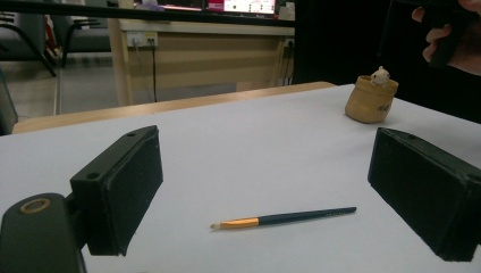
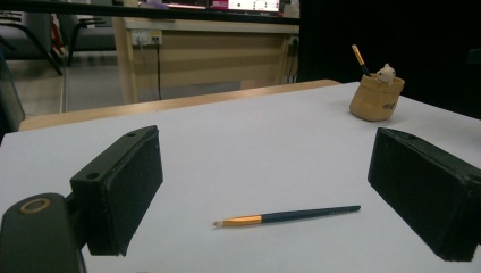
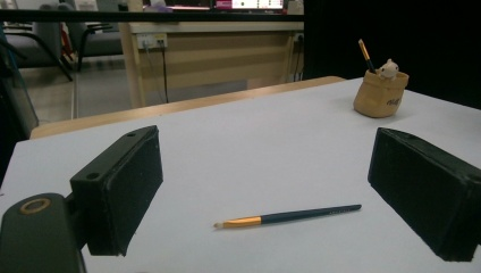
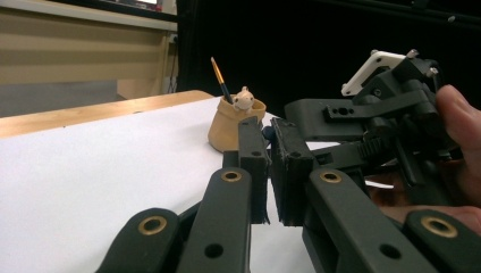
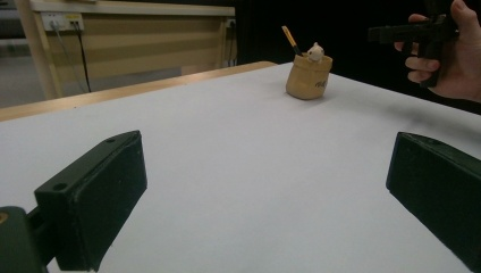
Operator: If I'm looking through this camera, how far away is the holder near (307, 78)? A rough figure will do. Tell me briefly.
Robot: Roughly 47 centimeters.
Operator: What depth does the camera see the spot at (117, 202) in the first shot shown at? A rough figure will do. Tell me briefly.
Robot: About 7 centimeters from the camera.
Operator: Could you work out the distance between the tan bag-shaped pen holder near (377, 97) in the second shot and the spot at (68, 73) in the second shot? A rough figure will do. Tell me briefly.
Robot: Around 333 centimeters.
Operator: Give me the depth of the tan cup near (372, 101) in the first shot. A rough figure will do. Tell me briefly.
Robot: It's about 46 centimeters away.
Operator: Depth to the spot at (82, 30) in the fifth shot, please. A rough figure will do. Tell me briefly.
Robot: Roughly 131 centimeters from the viewpoint.
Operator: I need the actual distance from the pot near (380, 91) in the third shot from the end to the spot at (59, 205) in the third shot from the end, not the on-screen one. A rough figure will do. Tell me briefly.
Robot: approx 50 centimeters
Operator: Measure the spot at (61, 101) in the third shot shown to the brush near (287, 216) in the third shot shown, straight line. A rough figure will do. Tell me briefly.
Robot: 270 centimeters or so.
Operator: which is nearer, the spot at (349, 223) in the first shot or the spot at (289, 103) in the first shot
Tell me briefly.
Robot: The spot at (349, 223) in the first shot is closer to the camera.
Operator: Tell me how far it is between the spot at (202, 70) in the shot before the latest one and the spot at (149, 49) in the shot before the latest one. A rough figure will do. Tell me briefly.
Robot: Roughly 62 centimeters.
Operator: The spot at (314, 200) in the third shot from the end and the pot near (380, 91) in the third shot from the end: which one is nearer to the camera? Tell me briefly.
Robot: The closer one is the spot at (314, 200) in the third shot from the end.
